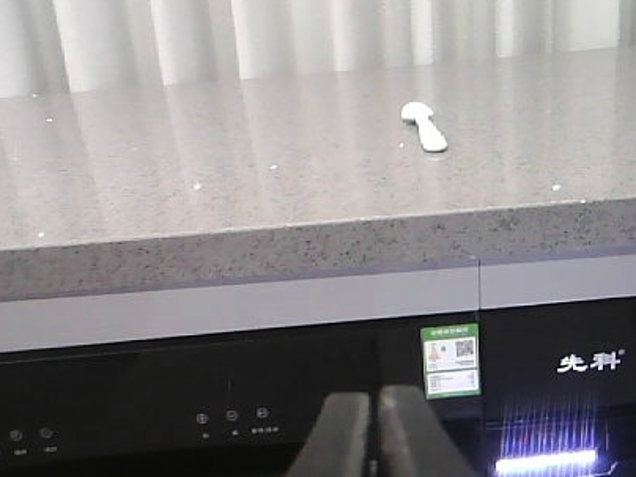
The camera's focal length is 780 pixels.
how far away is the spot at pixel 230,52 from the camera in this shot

Somewhere near 120.2 centimetres.

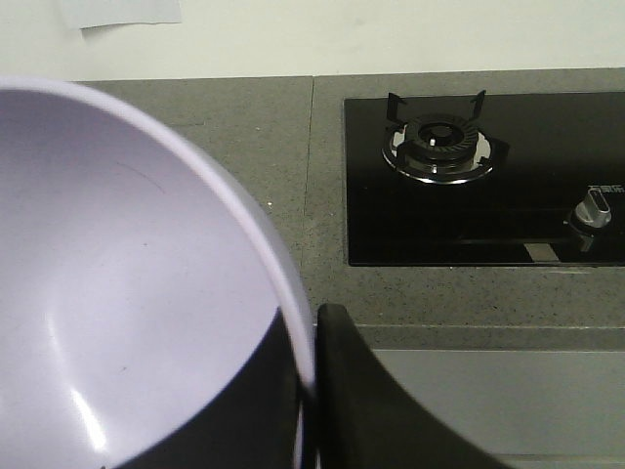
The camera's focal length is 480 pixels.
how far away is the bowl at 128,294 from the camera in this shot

Somewhere near 16.5 centimetres.

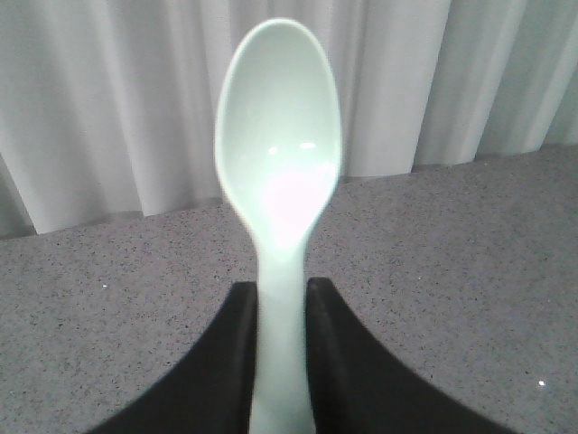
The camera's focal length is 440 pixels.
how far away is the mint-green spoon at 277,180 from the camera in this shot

Somewhere near 14.2 centimetres.

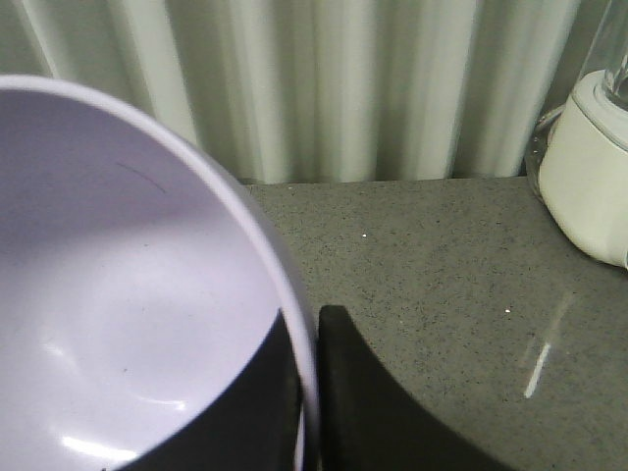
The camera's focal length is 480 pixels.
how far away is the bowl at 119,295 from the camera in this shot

Somewhere near 16.5 centimetres.

